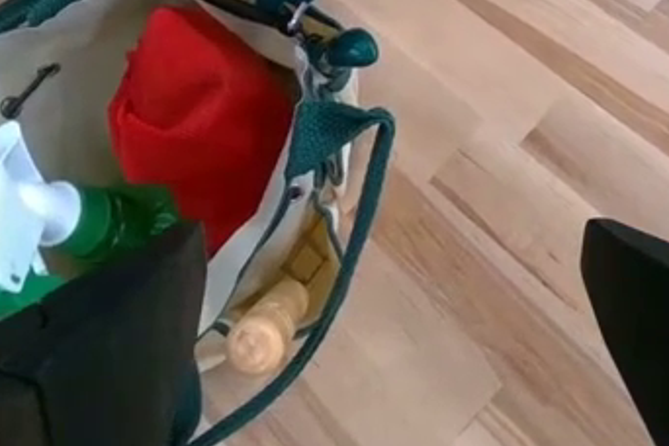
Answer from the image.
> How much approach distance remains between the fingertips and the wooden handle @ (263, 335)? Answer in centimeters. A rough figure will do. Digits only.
5
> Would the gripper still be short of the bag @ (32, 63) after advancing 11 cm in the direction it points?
yes
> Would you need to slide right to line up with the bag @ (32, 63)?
no
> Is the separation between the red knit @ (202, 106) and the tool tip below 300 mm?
yes
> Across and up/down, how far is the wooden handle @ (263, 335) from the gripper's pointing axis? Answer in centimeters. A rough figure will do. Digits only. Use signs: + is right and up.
(-3, -6)
